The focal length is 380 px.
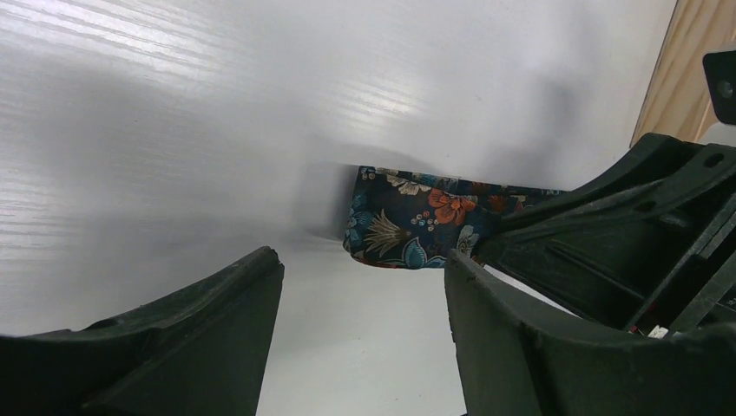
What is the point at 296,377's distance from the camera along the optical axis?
20.4cm

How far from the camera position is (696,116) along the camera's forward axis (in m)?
0.333

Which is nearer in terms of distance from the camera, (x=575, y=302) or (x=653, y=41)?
(x=575, y=302)

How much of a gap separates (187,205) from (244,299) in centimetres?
6.3

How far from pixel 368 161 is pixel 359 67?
46 millimetres

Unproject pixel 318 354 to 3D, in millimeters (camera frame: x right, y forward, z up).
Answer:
(-30, 209, -79)

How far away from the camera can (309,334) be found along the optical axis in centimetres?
20.2

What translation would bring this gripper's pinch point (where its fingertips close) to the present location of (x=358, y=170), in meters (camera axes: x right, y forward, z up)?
(-0.002, 0.031, 0.037)

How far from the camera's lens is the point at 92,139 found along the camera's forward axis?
0.415 feet

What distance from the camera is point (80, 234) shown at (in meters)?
0.131

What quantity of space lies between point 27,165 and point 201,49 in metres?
0.068

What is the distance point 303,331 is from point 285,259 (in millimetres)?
44

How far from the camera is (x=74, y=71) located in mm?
119

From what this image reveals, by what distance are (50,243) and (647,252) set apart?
0.251 metres

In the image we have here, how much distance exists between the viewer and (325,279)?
198mm

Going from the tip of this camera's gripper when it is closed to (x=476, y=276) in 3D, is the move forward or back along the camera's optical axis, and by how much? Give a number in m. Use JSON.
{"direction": "back", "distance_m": 0.041}

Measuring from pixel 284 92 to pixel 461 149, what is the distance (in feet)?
0.388

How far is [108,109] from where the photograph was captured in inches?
5.00

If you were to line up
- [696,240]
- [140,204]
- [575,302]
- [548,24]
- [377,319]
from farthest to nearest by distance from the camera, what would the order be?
1. [548,24]
2. [377,319]
3. [575,302]
4. [696,240]
5. [140,204]

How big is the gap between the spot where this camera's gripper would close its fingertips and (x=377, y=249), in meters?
0.032

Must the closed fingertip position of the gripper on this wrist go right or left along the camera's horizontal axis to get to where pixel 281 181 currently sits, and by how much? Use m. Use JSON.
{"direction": "left", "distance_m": 0.037}

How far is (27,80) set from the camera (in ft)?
0.373

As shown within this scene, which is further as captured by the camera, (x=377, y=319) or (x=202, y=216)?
(x=377, y=319)

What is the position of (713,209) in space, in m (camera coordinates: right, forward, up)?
(0.152, 0.166, 0.001)

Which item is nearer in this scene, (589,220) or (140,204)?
(140,204)

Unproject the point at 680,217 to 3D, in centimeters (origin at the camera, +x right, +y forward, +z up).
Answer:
(14.3, 17.3, -0.3)

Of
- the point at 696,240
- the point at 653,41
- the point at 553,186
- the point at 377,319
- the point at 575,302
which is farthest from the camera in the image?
the point at 653,41
